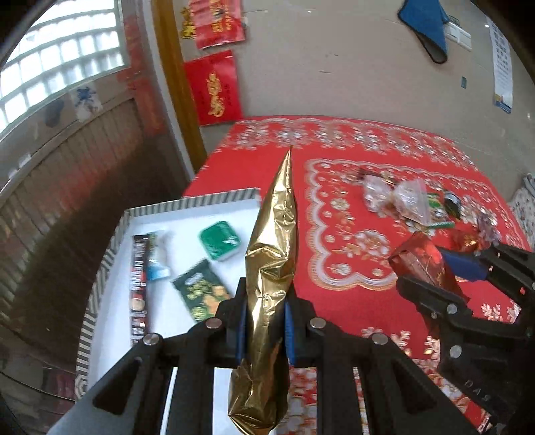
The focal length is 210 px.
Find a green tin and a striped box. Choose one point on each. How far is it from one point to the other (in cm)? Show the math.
Green tin: pixel (219, 236), depth: about 24.9 cm
Striped box: pixel (201, 201), depth: about 28.3 cm
Offset in the image plane: about 6.1 cm
Depth offset = 28.3 - 24.9 = 3.4 cm
Total distance = sqrt(offset in the image plane^2 + depth offset^2) = sqrt(6.1^2 + 3.4^2) = 7.0 cm
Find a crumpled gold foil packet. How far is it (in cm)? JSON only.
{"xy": [273, 254], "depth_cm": 10.6}
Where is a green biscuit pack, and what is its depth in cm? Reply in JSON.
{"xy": [201, 291], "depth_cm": 20.8}
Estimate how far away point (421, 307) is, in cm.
9.3
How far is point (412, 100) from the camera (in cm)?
45.8
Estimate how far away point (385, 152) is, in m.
0.405
